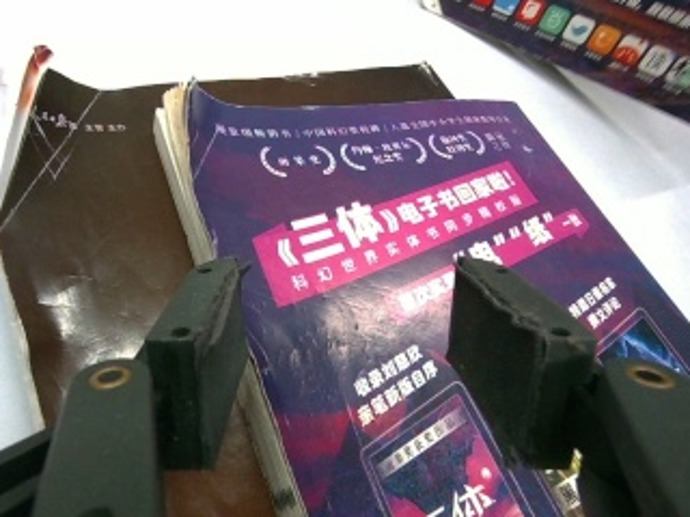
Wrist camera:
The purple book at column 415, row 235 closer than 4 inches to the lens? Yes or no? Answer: no
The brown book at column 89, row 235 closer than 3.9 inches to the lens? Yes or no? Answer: no
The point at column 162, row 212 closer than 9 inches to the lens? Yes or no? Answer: yes
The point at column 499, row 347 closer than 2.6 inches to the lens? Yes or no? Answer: no
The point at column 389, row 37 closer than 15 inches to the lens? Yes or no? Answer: yes
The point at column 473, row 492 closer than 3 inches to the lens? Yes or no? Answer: no
